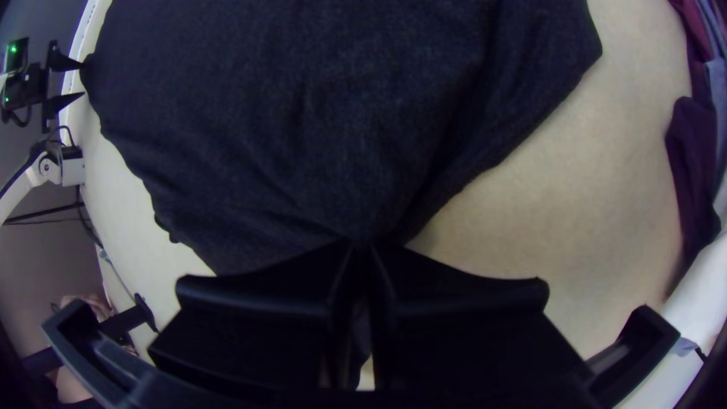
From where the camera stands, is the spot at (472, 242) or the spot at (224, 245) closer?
The spot at (472, 242)
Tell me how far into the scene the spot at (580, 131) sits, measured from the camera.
About 0.092 m
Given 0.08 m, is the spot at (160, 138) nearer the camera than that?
No
